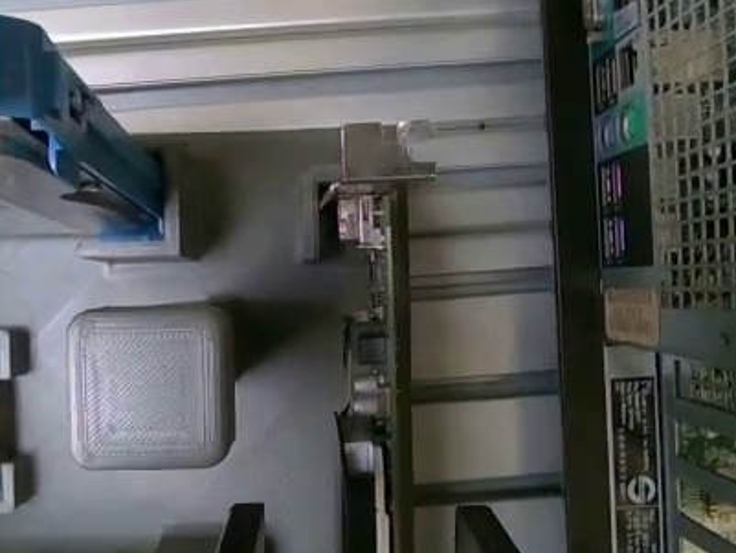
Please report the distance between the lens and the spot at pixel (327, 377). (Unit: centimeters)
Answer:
Depth: 26.7 centimetres.
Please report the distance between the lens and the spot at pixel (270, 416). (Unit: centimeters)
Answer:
Depth: 26.4 centimetres.
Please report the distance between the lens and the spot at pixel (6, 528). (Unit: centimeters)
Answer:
Depth: 25.2 centimetres.
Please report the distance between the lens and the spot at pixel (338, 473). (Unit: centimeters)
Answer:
Depth: 19.9 centimetres.
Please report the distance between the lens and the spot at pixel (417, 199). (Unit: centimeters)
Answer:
Depth: 27.7 centimetres.
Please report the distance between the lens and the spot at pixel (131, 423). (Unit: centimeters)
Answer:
Depth: 12.3 centimetres.
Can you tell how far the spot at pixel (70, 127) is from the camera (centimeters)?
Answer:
Depth: 13.3 centimetres.
